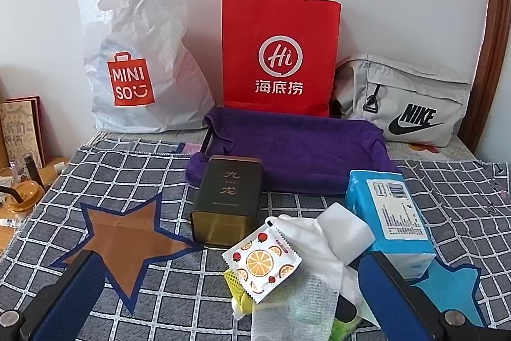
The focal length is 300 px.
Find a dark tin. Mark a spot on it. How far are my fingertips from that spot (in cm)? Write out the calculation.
Where the fingertips would meet: at (232, 245), depth ≈ 13.1 cm
Dark tin: at (228, 201), depth ≈ 35.9 cm
Ahead = object depth − fingertip depth = 35.9 − 13.1 = 22.8 cm
Right of the fingertips ≈ -0.5 cm
Down from the fingertips ≈ 0.7 cm
Distance = √(ahead² + right² + down²) = √(22.8² + (-0.5)² + 0.7²) = 22.8 cm
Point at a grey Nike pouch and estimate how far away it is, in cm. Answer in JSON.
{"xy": [401, 105], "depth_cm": 56.8}
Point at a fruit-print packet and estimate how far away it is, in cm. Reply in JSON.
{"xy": [262, 263], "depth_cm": 28.7}
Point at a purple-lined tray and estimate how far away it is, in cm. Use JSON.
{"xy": [297, 145], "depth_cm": 57.4}
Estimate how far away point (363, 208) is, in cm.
36.4
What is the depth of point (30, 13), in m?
0.611
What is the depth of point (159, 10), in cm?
45.3
